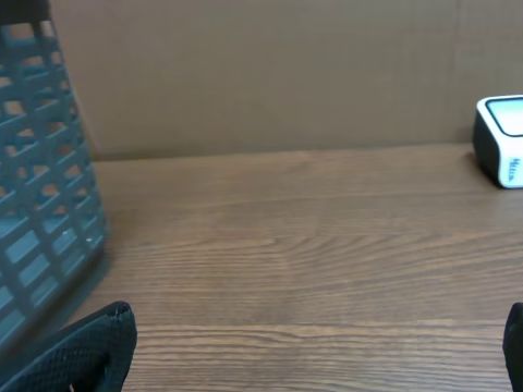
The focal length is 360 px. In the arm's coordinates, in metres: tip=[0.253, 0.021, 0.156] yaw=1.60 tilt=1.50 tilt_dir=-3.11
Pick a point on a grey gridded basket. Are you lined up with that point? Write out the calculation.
Grey gridded basket: pixel (35, 265)
Spot straight below the gripper: below the picture
Gap right in the picture: about -0.223 m
Gap up in the picture: about 0.144 m
Picture right, in the arm's axes = (cos(yaw), sin(yaw)) = (cos(1.60), sin(1.60)) = (-0.029, 1.000)
Picture up, in the arm's axes = (-sin(yaw), cos(yaw)) = (-1.000, -0.029)
Move = gap right * picture right + gap up * picture up = -0.223 * (-0.029, 1.000) + 0.144 * (-1.000, -0.029) = (-0.138, -0.227) m
Goal = tip + move = (0.253, 0.021) + (-0.138, -0.227) = (0.115, -0.206) m
Distance to move = sqrt((-0.138)^2 + (-0.227)^2) = 0.266 m
Lined up (within 0.02 m)? 0.266 >= 0.02, so no
